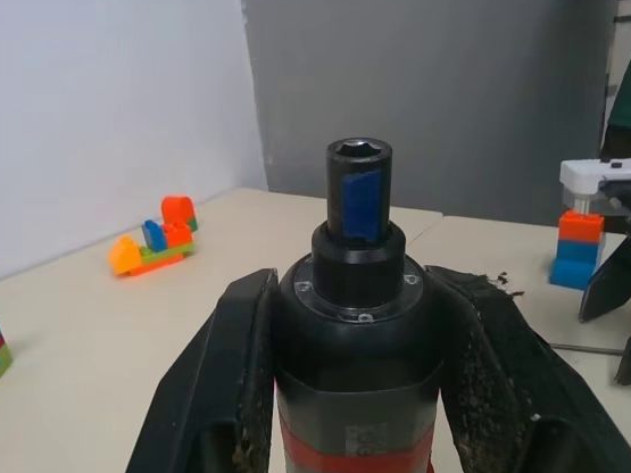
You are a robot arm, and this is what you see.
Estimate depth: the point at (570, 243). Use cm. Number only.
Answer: 38.0
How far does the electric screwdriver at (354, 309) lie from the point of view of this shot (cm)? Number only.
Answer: 7.6
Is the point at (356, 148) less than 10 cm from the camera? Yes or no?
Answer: Yes
